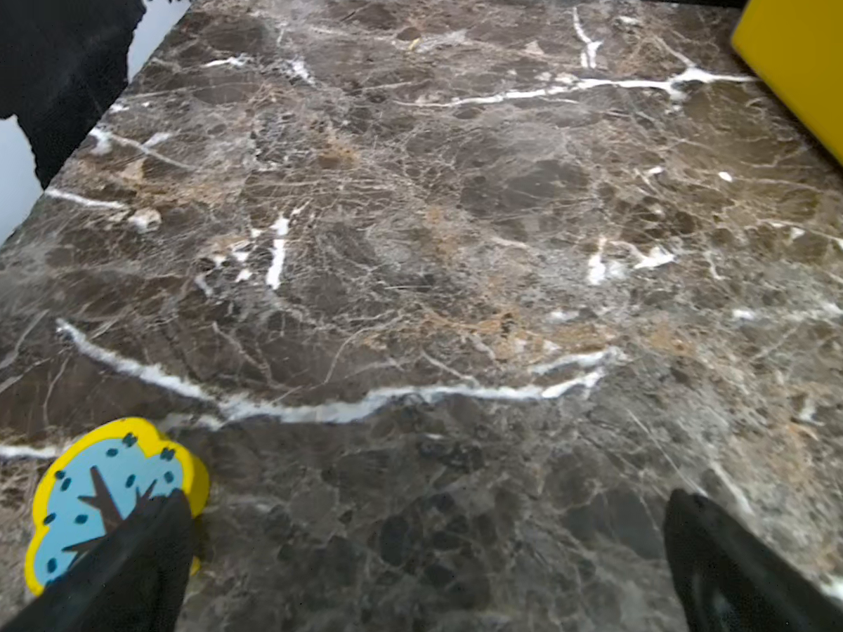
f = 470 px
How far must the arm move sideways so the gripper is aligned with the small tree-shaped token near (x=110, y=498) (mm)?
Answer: Approximately 101 mm left.
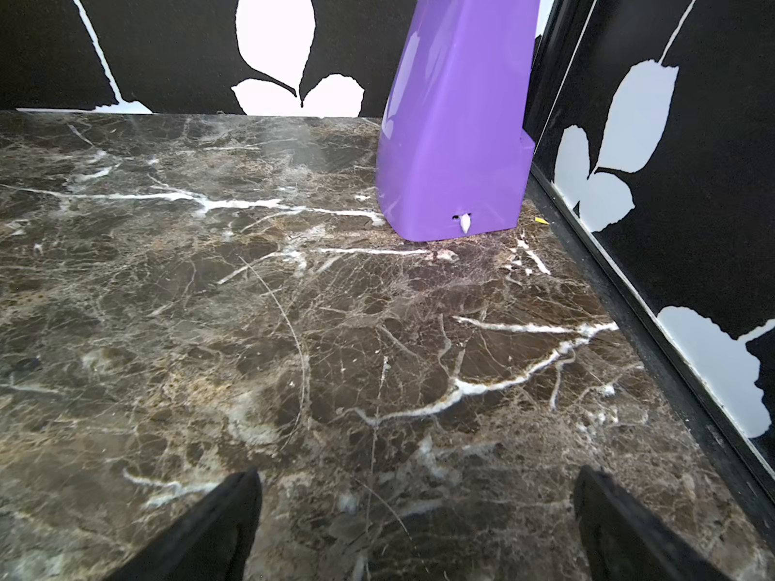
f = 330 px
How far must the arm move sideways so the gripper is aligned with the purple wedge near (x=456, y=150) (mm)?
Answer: Approximately 25 mm right.
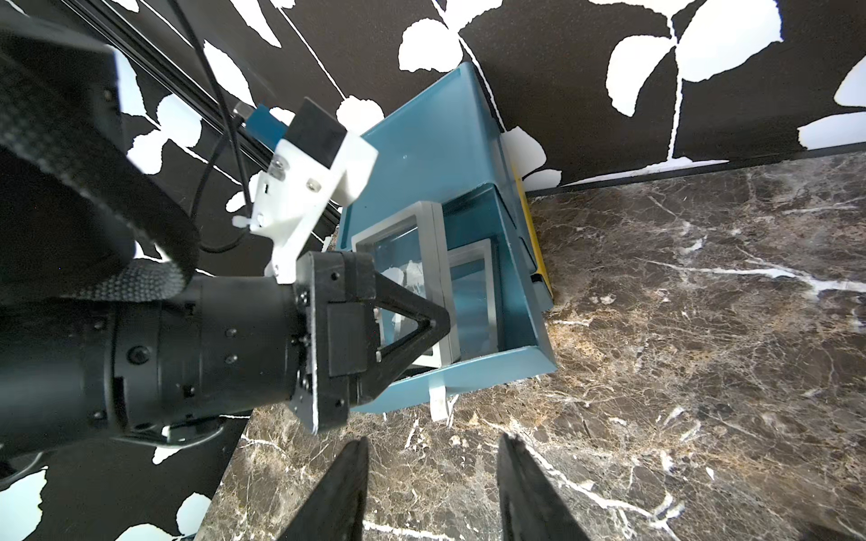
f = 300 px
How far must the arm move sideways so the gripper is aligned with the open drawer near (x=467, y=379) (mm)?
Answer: Approximately 29 mm right.
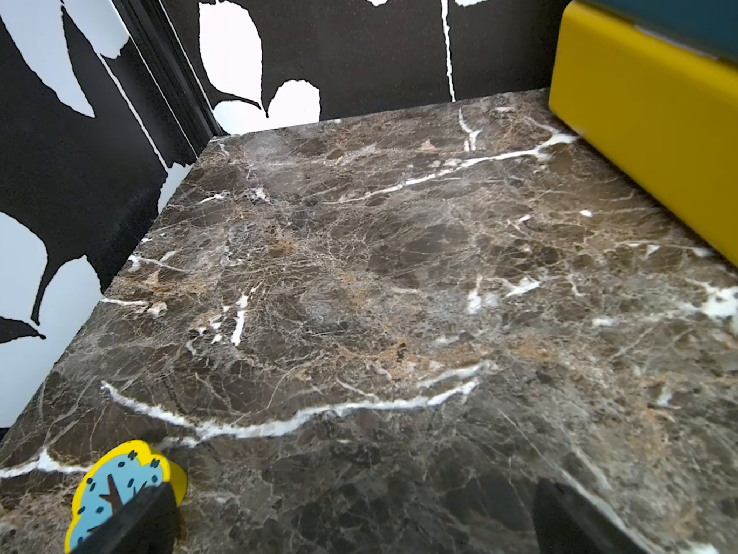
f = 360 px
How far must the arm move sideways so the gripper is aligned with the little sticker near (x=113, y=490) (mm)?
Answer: Approximately 112 mm left.
